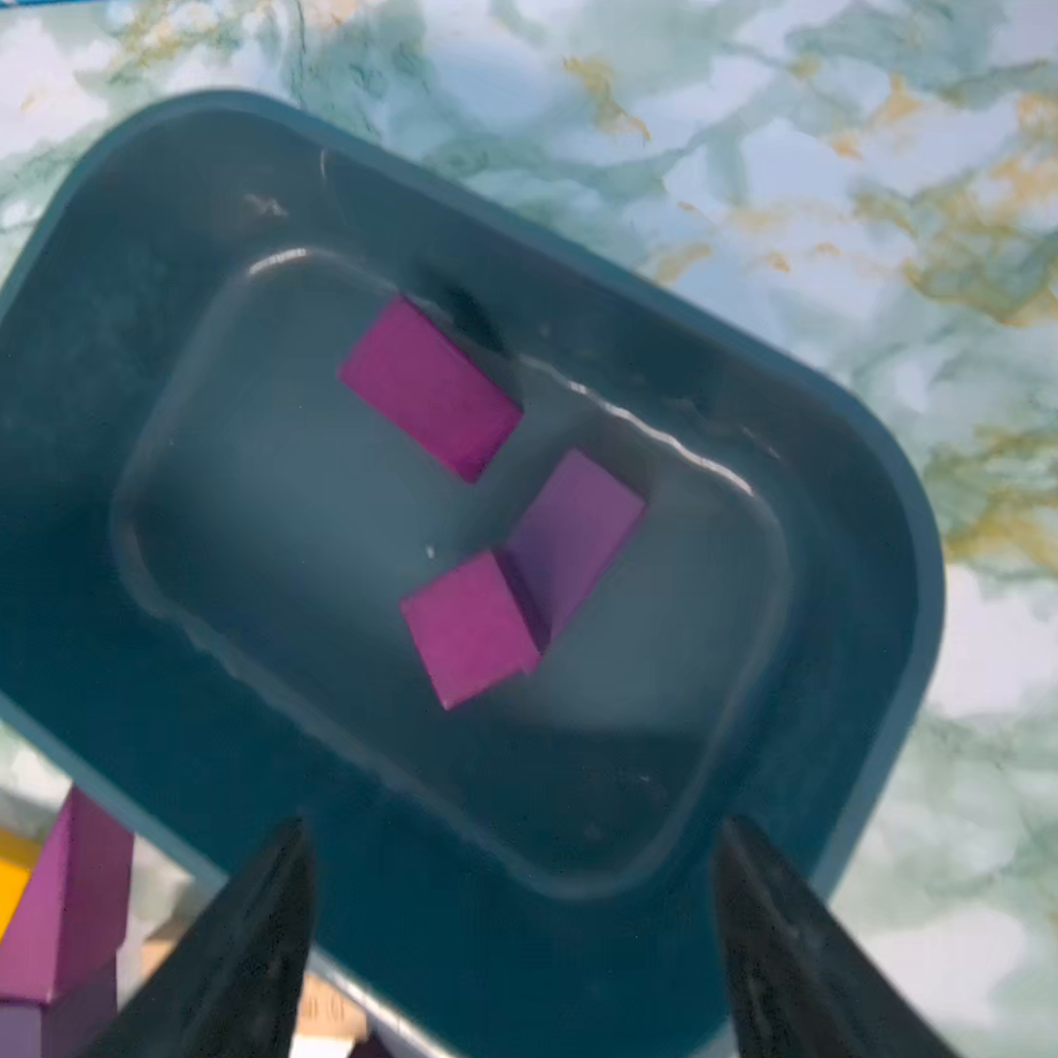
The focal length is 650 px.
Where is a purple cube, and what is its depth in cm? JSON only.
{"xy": [578, 522], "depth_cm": 19.7}
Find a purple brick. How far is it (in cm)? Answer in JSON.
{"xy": [404, 368], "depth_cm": 19.3}
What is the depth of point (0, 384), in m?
0.18
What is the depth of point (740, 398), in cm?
16.7
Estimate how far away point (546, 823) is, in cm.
20.4
